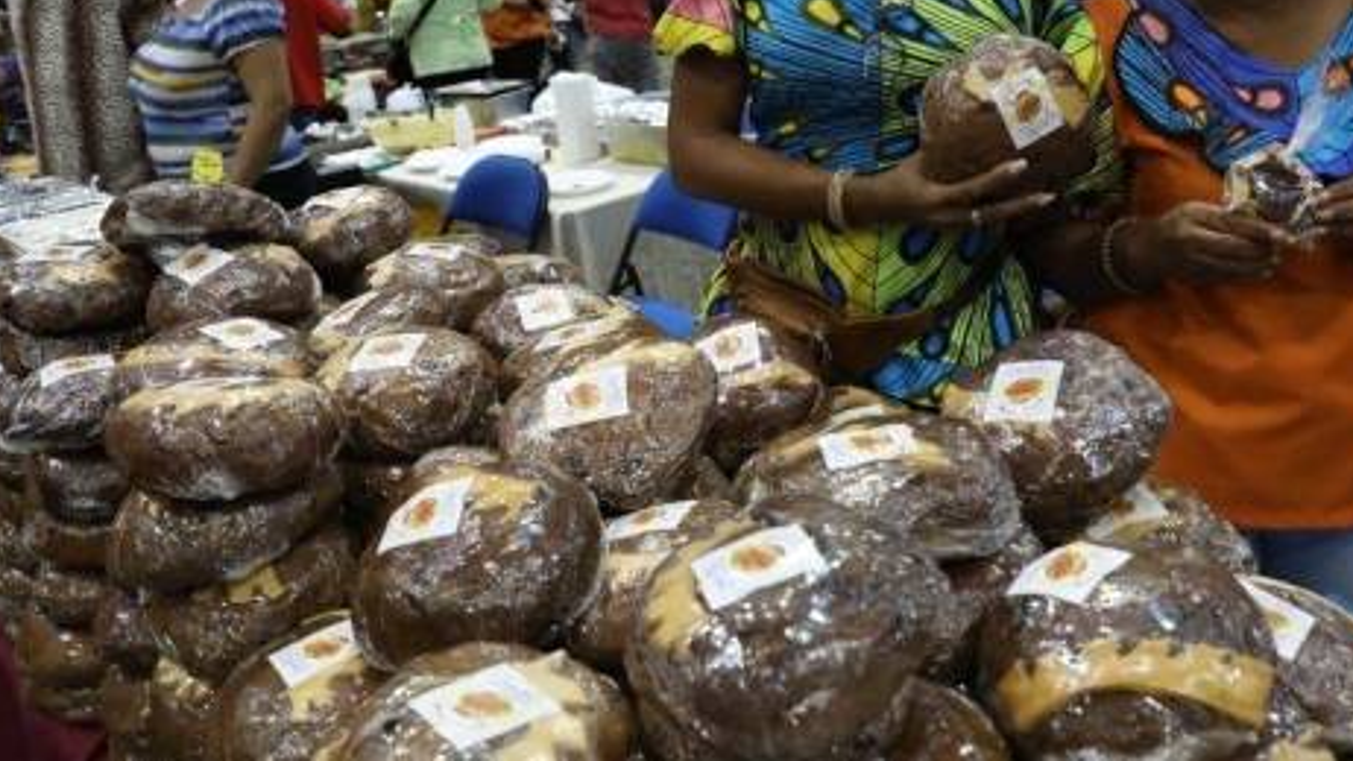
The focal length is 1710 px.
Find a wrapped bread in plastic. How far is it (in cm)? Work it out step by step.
Pixel: (897, 478)
Opposite edges: (751, 458), (1017, 504)
Span in pixels = √((1017 - 751)² + (504 - 458)²) = 270 px
Actual span ≈ 21.4 cm
Depth = focal length · actual span / span in pixels = 1710 · 21.4 / 270 = 135.5 cm
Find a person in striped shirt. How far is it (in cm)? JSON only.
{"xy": [218, 42], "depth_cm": 311.6}
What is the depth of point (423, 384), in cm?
163.0
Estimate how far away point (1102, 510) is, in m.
1.43
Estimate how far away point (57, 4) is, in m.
3.37
